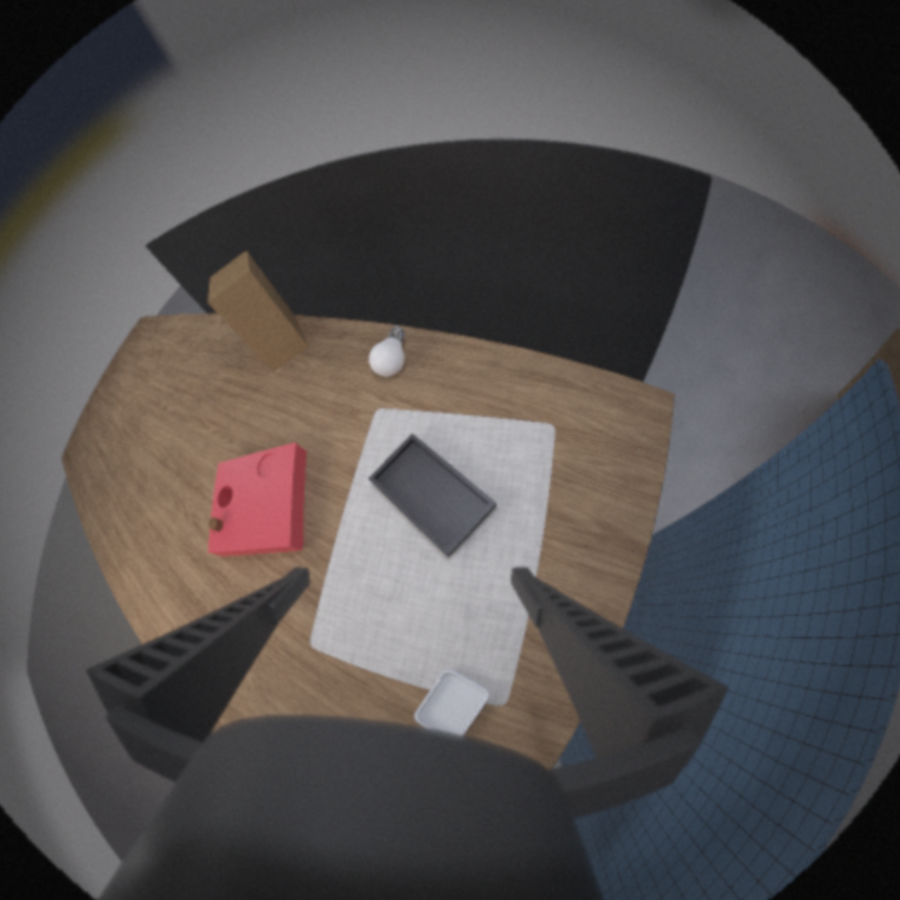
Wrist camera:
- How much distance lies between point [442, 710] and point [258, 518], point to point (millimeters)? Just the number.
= 349
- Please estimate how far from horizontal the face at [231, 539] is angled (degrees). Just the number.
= 0
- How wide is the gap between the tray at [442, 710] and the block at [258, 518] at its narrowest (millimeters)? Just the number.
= 244
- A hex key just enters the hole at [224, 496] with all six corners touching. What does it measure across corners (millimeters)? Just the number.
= 38
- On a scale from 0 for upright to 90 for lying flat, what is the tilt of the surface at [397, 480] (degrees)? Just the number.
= 90
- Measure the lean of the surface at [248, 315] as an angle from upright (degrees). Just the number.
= 0
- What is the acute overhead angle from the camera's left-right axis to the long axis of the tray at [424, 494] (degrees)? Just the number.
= 44
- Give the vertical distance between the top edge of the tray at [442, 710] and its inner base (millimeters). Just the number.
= 8
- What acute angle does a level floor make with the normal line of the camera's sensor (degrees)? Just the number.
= 63
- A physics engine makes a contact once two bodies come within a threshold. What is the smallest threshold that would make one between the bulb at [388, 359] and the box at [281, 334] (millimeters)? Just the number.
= 176
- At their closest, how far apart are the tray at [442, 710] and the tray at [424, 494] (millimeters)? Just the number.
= 131
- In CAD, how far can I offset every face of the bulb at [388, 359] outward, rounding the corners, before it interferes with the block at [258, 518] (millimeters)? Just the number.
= 158
